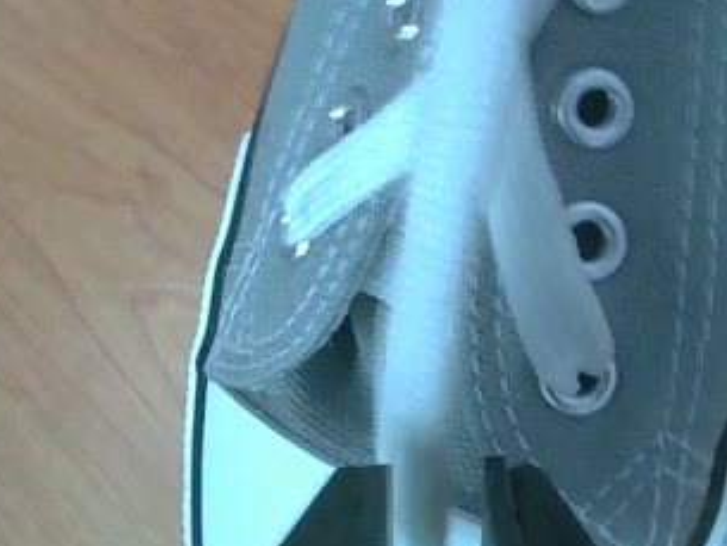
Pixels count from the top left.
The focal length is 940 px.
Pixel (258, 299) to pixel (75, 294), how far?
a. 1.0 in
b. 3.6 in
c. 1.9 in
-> b
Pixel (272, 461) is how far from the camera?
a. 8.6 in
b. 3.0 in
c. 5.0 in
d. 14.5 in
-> c
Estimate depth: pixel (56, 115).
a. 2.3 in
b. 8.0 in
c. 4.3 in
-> b
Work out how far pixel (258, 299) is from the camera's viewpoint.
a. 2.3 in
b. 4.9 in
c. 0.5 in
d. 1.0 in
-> b
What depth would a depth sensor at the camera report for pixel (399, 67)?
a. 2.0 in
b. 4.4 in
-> b
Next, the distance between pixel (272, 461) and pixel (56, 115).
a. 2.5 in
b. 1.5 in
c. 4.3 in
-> c
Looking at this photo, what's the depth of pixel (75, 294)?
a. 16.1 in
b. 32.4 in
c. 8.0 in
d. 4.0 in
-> c
